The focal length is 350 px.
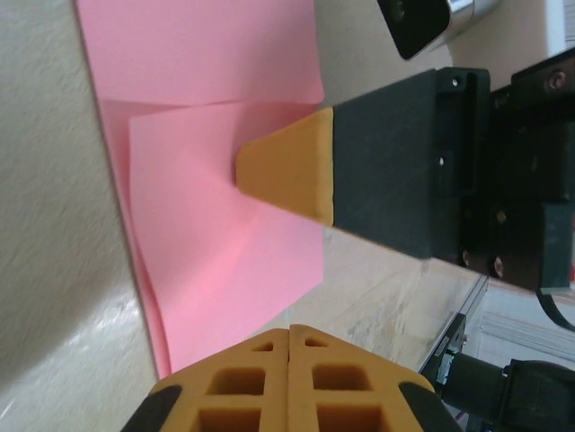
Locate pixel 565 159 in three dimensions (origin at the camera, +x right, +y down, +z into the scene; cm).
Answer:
(7.0, -1.3, 8.6)

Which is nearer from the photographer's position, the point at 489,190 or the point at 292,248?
the point at 489,190

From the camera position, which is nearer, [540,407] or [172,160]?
[172,160]

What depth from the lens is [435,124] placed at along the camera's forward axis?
0.108 meters

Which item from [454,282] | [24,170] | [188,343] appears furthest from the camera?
[454,282]

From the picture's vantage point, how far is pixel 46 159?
0.082m

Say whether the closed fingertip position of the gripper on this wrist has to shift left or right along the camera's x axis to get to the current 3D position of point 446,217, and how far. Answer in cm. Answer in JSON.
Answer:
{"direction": "right", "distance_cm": 5.2}

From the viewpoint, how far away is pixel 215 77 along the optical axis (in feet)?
0.379

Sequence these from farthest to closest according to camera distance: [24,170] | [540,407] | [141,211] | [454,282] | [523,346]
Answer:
[523,346] → [454,282] → [540,407] → [141,211] → [24,170]

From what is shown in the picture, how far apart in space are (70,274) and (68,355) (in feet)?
0.074

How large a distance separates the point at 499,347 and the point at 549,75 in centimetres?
73.9

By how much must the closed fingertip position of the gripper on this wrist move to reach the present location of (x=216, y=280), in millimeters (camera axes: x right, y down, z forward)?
(-26, -10, 36)

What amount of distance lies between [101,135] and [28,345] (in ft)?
0.180

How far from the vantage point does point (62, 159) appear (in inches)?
3.33

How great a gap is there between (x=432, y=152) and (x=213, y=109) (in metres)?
0.072

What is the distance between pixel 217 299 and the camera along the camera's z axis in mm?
132

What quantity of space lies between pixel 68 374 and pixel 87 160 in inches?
2.27

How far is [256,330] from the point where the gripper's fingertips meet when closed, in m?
0.062

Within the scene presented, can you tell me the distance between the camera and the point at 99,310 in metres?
0.097

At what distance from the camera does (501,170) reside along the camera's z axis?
105 mm

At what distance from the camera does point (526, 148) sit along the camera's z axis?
0.318 ft

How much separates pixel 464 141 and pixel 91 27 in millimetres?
114

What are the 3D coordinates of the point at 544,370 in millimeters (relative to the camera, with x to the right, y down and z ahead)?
(267, 160, 355)

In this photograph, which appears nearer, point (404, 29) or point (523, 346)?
point (404, 29)

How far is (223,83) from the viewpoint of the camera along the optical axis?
118 mm

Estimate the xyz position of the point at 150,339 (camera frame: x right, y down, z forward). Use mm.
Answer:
(-43, 40, 112)

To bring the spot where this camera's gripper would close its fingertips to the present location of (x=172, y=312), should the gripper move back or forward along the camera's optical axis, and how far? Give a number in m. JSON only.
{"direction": "forward", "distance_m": 0.023}
